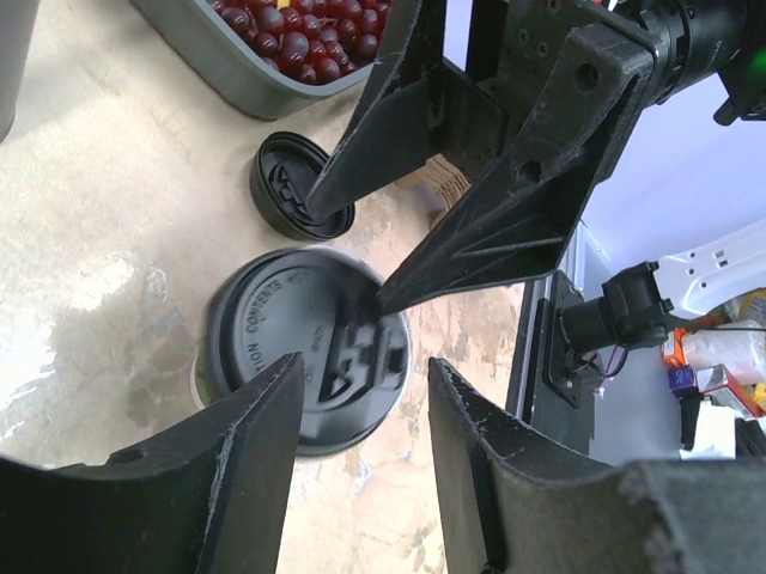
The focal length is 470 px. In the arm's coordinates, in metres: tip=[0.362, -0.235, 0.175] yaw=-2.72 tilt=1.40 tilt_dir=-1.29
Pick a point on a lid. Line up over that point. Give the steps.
Lid: at (306, 301)
Spot straight below the gripper: (183, 446)
Error right in the image ~ -0.001 m
Error up in the image ~ 0.039 m
Image right, in the arm's axes = (cos(yaw), sin(yaw)) = (cos(-2.72), sin(-2.72)) = (-0.912, -0.409)
Image up, in the arm's axes = (-sin(yaw), cos(yaw)) = (0.409, -0.912)
Move = error right * image right + error up * image up = -0.001 * (-0.912, -0.409) + 0.039 * (0.409, -0.912) = (0.017, -0.035) m
New position = tip + move = (0.362, -0.235) + (0.017, -0.035) = (0.379, -0.270) m
Length of the move = sqrt(0.017**2 + (-0.035)**2) = 0.039 m
Lined up already (within 0.02 m)? 0.039 >= 0.02, so no
